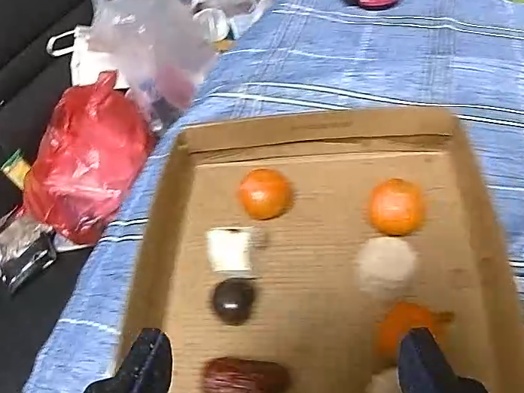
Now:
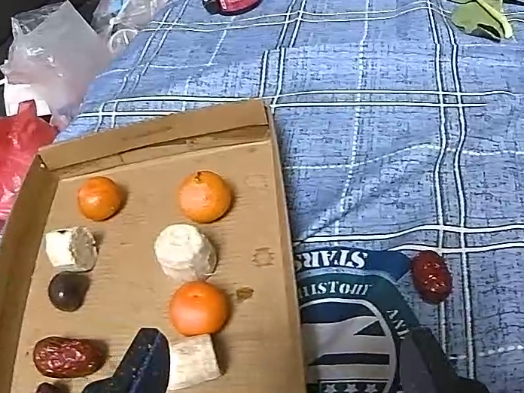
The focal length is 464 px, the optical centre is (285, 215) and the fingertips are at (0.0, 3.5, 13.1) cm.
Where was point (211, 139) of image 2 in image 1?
[388, 143]
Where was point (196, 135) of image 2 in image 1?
[373, 136]
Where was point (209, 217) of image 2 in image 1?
[402, 230]
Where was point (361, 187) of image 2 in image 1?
out of view
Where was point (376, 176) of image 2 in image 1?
out of view
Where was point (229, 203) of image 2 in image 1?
[420, 217]
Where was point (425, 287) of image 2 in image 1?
out of view
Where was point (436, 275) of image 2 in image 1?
out of view
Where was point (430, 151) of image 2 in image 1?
out of view
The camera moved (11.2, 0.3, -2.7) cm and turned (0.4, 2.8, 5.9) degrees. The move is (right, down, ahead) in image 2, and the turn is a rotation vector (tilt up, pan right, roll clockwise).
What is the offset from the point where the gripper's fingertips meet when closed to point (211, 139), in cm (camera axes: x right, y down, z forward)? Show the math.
In image 1: (388, 143)
Lens distortion: small
Without the rotation = (388, 143) rotated by (-0.4, -2.8, -5.9) degrees = (357, 138)
Disparity in x = 357 - 211 = 146 px
Pixels from centre = 357 - 285 = 72 px
Depth = (focal length × move right - pixels from centre × move ahead) / disparity = (464 × 11.2 - 72 × (-2.7)) / 146 = (5196.8 - (-194.4)) / 146 = 5391.2 / 146 = 36.9 cm
Right of the camera = (x - centre x) × depth / focal length = (211 - 285) × 36.9 / 464 = -5.9 cm
Down from the camera = (y - centre y) × depth / focal length = (139 - 215) × 36.9 / 464 = -6.0 cm
From the fingertips = (right, down, depth) - fingertips = (-5.9, -6.0, 36.9) - (0.0, 3.5, 13.1) = (-5.9, -9.5, 23.8) cm
If I closed now, would that point be between the fingertips? no
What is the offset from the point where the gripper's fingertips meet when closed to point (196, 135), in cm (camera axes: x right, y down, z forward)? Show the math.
In image 1: (373, 136)
Lens distortion: small
Without the rotation = (373, 136) rotated by (-0.4, -2.8, -5.9) degrees = (341, 133)
Disparity in x = 341 - 196 = 145 px
Pixels from centre = 341 - 285 = 56 px
Depth = (focal length × move right - pixels from centre × move ahead) / disparity = (464 × 11.2 - 56 × (-2.7)) / 145 = (5196.8 - (-151.2)) / 145 = 5348 / 145 = 36.9 cm
Right of the camera ≈ -7.3 cm
Down from the camera ≈ -6.5 cm
From the fingertips = (right, down, depth) - fingertips = (-7.3, -6.5, 36.9) - (0.0, 3.5, 13.1) = (-7.3, -10.0, 23.8) cm
If I closed now, would that point be between the fingertips? no
